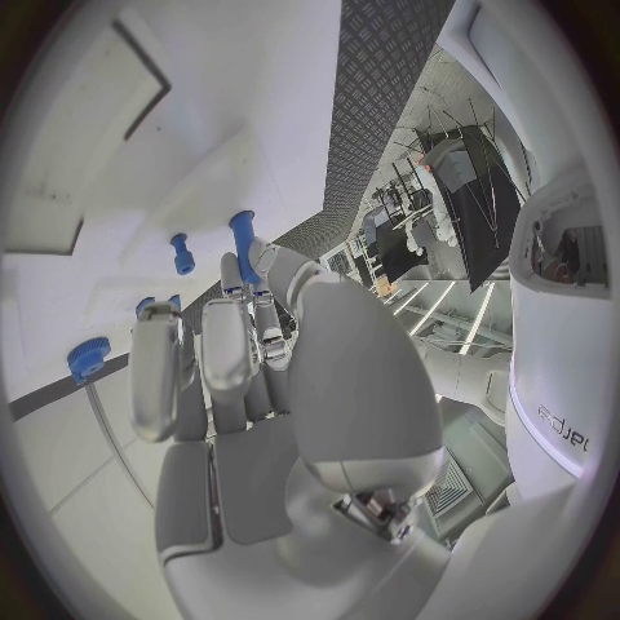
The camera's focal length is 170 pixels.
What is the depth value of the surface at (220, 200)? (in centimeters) I'd say 9.7 centimeters.
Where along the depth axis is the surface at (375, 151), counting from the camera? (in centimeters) Roughly 14.4 centimeters.
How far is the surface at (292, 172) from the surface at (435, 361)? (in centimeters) I'd say 40.1 centimeters.
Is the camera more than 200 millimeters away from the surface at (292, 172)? No
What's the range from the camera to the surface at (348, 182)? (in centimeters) Somewhere near 18.7 centimeters.
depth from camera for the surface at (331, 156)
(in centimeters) Roughly 12.8 centimeters.
